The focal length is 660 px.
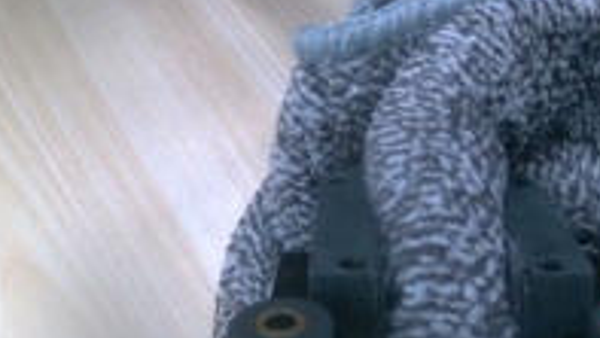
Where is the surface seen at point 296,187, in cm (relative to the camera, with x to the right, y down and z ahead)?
(0.0, 0.3, 9.6)

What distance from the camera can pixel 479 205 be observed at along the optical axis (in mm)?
71

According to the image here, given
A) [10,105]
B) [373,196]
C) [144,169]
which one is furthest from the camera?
[10,105]

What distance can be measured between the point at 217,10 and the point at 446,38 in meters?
0.102

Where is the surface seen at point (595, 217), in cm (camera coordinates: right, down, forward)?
(3.9, 0.6, 8.4)

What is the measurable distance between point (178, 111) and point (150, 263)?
0.125 feet

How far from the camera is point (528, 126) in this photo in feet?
0.274

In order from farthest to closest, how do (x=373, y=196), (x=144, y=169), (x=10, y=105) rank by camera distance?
(x=10, y=105), (x=144, y=169), (x=373, y=196)

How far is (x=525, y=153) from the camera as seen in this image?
0.280 feet

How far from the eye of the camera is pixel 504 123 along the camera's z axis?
0.269 ft

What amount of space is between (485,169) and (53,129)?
5.03 inches

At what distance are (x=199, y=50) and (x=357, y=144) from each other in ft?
0.294

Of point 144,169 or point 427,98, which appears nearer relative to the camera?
point 427,98

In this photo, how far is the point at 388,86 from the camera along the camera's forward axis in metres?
0.085

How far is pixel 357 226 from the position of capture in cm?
7.5

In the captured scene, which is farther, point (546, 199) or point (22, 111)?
point (22, 111)

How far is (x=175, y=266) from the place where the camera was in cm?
14.5

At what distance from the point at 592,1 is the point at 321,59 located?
0.036 meters

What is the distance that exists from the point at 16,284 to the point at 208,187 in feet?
0.158

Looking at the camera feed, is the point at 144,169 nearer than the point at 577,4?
No

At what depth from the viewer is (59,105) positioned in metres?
0.175

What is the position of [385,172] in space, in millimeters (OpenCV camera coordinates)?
(10, 0, 77)

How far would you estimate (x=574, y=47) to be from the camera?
3.19 inches
